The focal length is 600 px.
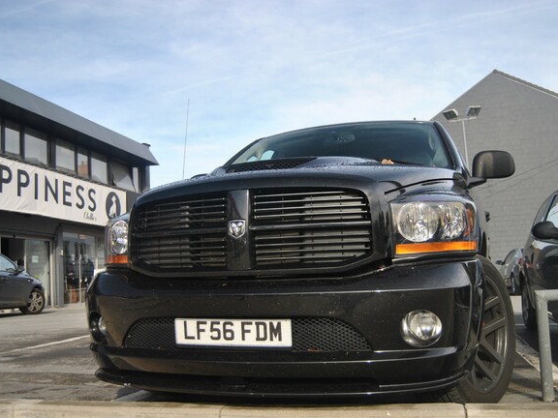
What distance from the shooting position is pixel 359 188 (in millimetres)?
2704

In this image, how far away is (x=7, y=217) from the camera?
17824mm

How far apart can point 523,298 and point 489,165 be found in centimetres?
403

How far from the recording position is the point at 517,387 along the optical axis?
3774 mm

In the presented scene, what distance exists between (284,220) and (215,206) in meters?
0.36

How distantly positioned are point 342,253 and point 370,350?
431mm

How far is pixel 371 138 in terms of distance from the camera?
14.1 feet

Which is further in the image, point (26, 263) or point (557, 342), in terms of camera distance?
point (26, 263)

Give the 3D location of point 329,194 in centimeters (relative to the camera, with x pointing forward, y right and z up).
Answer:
(274, 23, 7)

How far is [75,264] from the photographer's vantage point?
2132 cm

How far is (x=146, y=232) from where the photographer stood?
10.2 feet

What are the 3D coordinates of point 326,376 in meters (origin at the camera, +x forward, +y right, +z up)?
(2.51, 0.20, -0.71)

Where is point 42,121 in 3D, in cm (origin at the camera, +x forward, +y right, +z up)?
(1917, -757, 280)

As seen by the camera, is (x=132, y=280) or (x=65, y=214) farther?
(x=65, y=214)

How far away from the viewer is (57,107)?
1995cm

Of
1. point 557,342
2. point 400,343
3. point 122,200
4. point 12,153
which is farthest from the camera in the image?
point 122,200

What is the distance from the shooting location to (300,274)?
2.65 meters

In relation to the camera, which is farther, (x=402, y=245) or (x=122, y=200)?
(x=122, y=200)

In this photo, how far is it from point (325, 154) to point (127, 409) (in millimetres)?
2143

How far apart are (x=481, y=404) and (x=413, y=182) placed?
3.45 ft

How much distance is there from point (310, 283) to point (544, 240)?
3.93m

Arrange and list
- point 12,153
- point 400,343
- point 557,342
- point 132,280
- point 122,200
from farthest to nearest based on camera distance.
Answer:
point 122,200 > point 12,153 > point 557,342 > point 132,280 > point 400,343

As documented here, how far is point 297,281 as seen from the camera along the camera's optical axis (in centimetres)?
263
